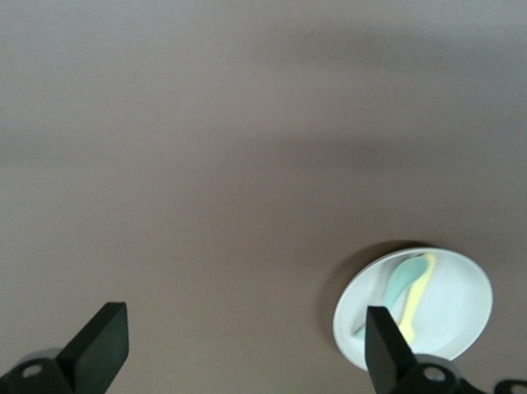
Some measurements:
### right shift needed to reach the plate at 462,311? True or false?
true

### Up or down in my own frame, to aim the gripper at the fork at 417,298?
down

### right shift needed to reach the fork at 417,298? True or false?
true

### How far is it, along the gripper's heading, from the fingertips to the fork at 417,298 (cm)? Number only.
32.4

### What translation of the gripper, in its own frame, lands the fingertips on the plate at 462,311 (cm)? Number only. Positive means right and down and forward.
25.3, 14.1, 33.8

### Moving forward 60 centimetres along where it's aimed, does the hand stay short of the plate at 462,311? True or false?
false

